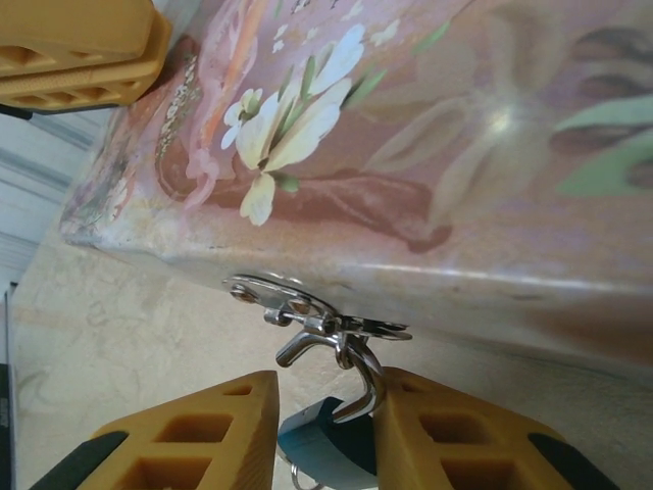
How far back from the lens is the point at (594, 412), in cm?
Around 9.2 cm.
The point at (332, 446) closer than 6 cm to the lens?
nope
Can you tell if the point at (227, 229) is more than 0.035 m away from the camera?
yep
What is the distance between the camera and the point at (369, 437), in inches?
That's 3.5 in.
